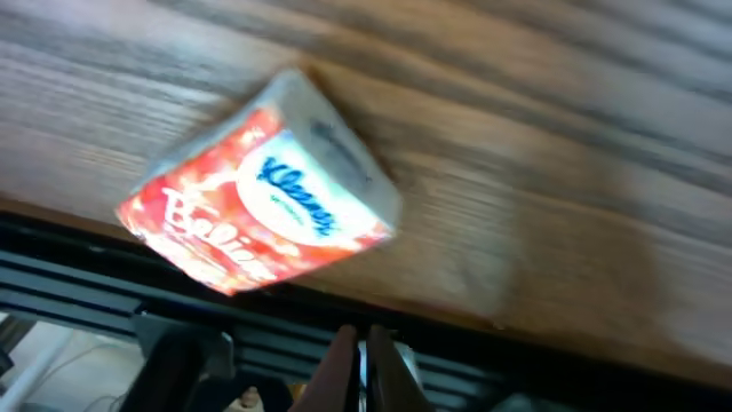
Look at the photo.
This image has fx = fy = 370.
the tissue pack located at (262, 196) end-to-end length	6.9 cm
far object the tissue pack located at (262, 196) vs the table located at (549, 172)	the table
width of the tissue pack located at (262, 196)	4.7 cm
